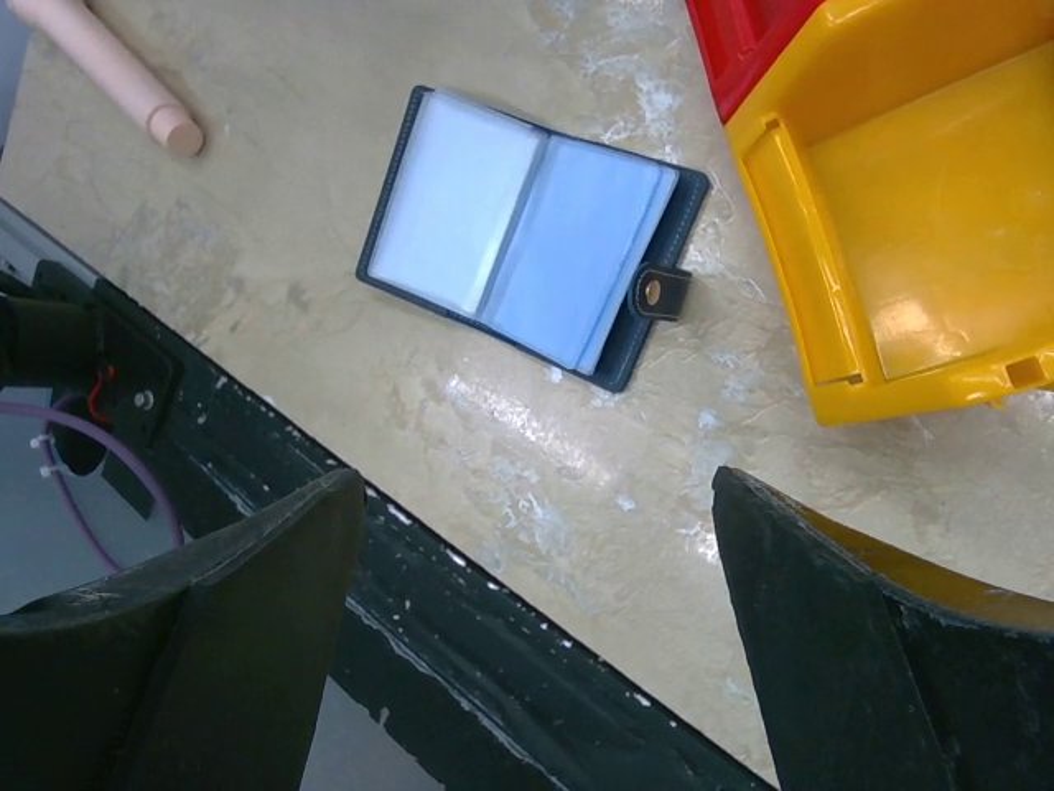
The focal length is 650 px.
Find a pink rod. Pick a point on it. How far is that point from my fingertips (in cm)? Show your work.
Where the fingertips would meet: pixel (534, 483), depth ~ 14.9 cm
Pink rod: pixel (63, 32), depth ~ 45.4 cm
Ahead = object depth - fingertip depth = 45.4 - 14.9 = 30.5 cm
Right of the fingertips ~ -33.6 cm
Down from the fingertips ~ -28.2 cm
Total distance = sqrt(ahead**2 + right**2 + down**2) = sqrt(30.5**2 + (-33.6)**2 + (-28.2)**2) = 53.4 cm
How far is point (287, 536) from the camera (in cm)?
10.6
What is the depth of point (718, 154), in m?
0.277
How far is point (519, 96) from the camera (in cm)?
32.2
